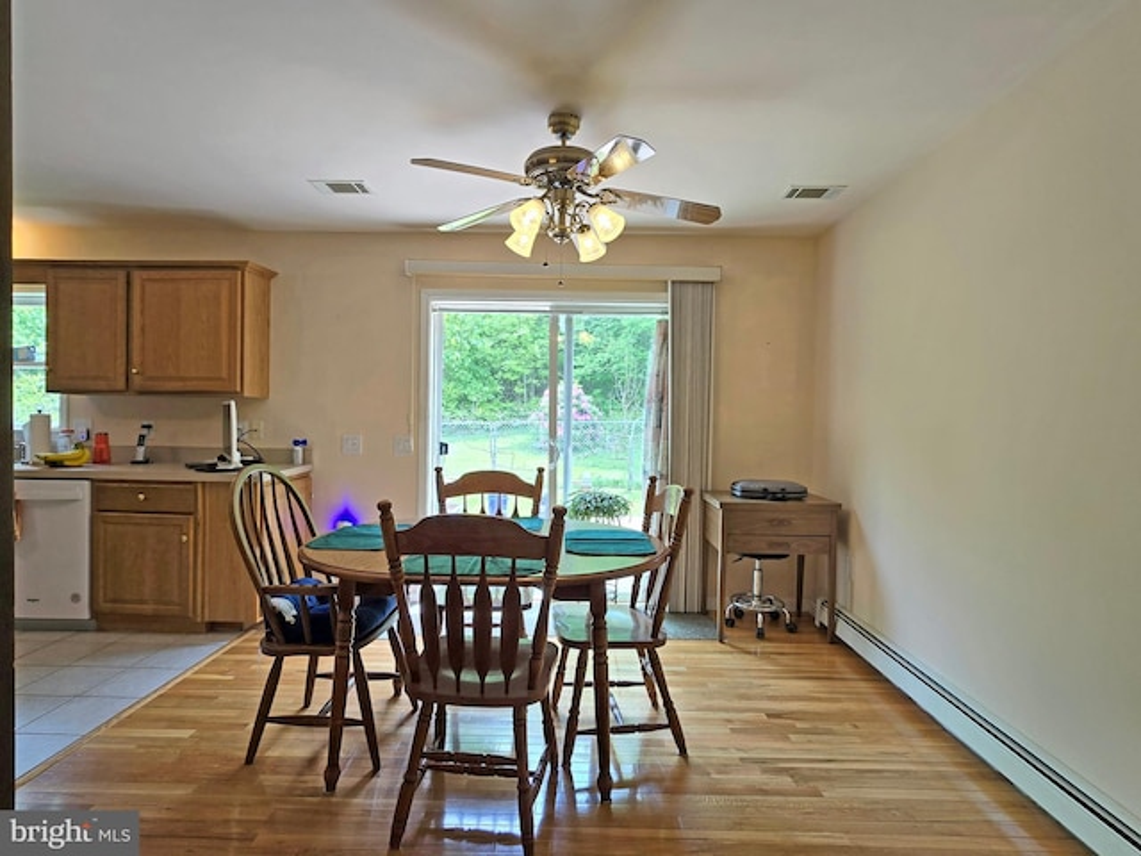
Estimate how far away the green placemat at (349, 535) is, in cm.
239.0
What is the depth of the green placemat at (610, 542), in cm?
237.5
